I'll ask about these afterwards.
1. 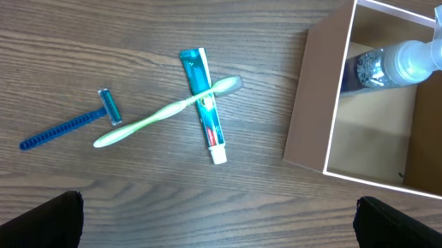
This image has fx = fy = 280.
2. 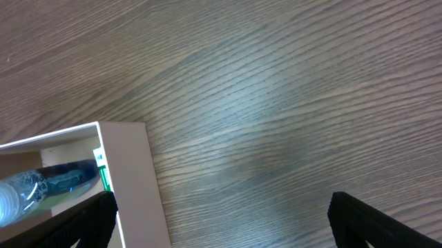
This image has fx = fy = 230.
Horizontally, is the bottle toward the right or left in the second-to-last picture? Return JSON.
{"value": "right"}

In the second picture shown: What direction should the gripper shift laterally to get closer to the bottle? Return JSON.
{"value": "left"}

